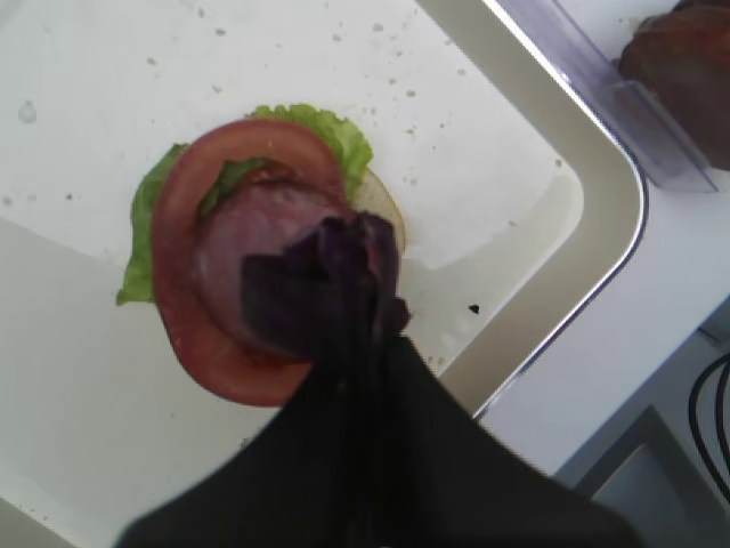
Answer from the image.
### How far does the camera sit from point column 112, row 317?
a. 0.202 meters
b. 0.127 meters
a

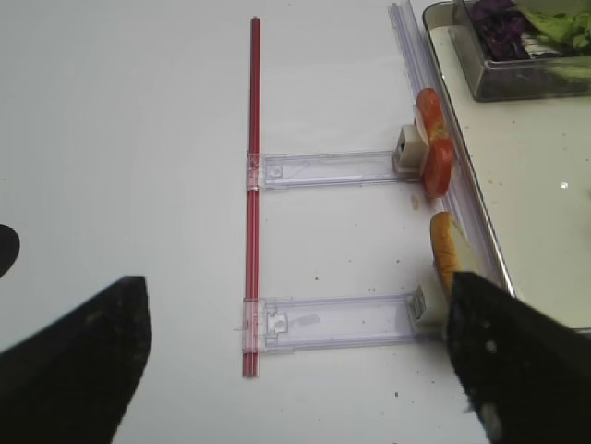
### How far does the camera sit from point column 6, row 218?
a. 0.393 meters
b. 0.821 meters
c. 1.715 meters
a

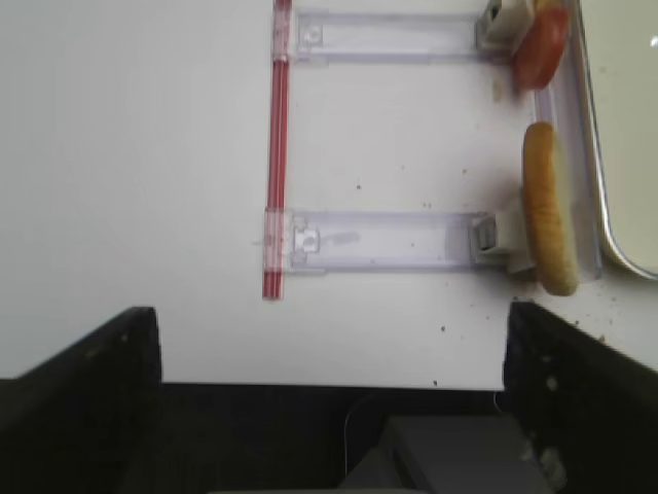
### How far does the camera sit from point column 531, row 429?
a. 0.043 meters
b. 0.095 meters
b

